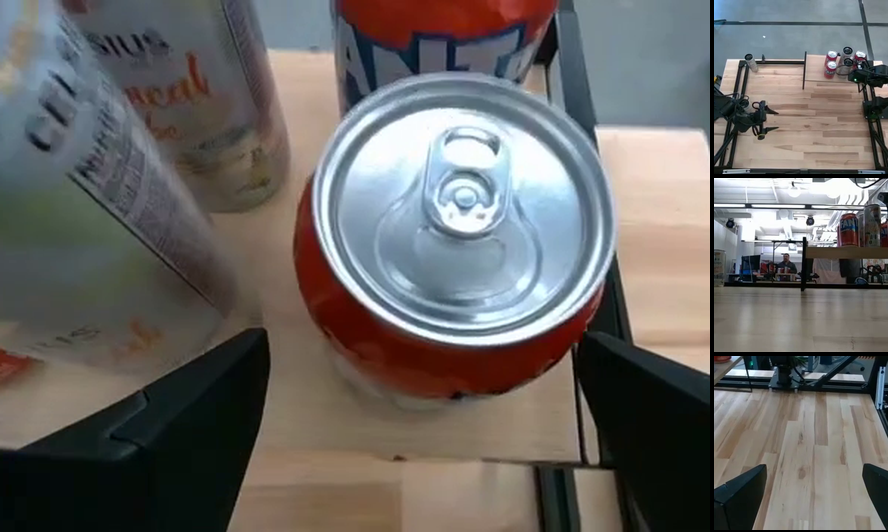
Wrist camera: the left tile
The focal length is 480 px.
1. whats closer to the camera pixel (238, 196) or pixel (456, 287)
Of pixel (238, 196) and pixel (456, 287), nearest the camera position is pixel (456, 287).
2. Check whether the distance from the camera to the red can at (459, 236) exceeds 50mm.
yes
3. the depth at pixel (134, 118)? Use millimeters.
The distance from the camera to pixel (134, 118) is 95mm.
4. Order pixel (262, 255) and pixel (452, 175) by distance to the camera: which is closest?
Of the two, pixel (262, 255) and pixel (452, 175), the one nearest the camera is pixel (452, 175).
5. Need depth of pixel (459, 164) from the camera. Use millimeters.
Pixel (459, 164) lies at roughly 92mm from the camera.
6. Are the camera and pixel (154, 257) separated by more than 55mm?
yes
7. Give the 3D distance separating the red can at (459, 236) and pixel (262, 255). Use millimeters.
The straight-line distance between the red can at (459, 236) and pixel (262, 255) is 141mm.
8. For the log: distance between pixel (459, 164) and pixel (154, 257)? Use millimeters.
Between pixel (459, 164) and pixel (154, 257), the distance is 66mm.
